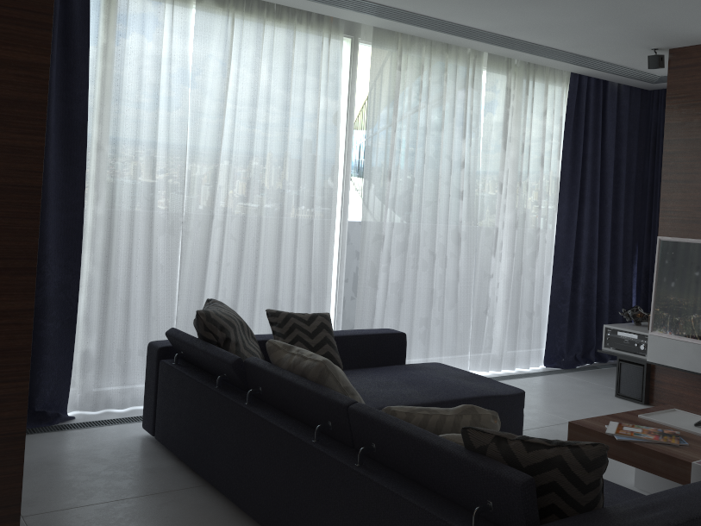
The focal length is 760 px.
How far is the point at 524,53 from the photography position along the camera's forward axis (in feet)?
18.9

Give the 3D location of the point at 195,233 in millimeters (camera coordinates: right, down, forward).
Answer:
(-968, -189, 4802)

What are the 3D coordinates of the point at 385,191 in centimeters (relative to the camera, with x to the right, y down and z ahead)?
(25, -51, 541)

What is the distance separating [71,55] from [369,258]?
2.39 metres

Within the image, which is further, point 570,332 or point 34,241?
point 570,332

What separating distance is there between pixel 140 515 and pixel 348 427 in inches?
41.4

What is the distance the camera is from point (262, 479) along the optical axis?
3040 millimetres

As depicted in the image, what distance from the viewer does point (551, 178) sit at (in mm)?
6457

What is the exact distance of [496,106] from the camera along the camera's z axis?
604cm

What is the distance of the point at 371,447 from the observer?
8.42ft

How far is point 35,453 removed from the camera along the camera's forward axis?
3822 millimetres

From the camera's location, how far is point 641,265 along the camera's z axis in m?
7.12

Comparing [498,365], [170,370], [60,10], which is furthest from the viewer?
[498,365]

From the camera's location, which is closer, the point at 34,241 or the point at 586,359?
the point at 34,241

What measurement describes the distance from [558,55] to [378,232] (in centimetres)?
199

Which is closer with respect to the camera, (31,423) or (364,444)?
(364,444)

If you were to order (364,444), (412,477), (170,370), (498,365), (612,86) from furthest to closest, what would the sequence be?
(612,86), (498,365), (170,370), (364,444), (412,477)

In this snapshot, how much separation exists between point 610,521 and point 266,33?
383 cm

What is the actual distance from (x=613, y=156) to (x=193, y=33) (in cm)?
396

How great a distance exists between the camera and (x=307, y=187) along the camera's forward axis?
17.0 ft

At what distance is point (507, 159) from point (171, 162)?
9.16ft

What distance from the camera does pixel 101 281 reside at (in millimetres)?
4466

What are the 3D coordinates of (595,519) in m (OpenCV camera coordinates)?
(0.64, 0.67, 2.02)
